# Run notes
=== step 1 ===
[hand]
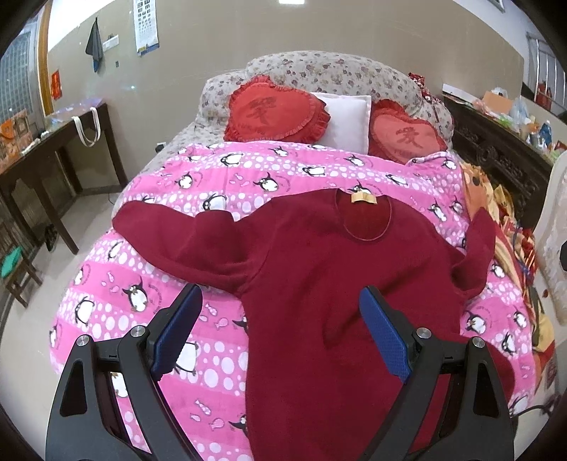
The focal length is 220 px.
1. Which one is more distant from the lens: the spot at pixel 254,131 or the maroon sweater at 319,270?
The spot at pixel 254,131
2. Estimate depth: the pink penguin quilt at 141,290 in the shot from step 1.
~28.9 cm
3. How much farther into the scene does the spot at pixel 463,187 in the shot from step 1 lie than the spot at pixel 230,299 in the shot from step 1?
~14.8 cm
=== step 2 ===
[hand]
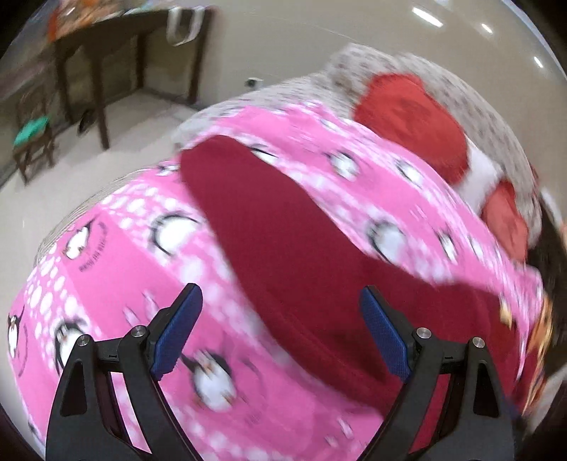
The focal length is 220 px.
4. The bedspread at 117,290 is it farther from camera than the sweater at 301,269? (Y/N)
N
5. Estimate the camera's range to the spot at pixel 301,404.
~13.7 cm
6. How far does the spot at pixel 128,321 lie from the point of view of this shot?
~12.0 cm
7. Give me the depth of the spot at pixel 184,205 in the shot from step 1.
~41.5 cm
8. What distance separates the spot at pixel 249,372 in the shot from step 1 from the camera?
~22.2 cm
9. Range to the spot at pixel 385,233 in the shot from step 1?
~34.8 cm
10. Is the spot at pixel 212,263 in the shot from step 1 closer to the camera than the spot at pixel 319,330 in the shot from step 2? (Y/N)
N
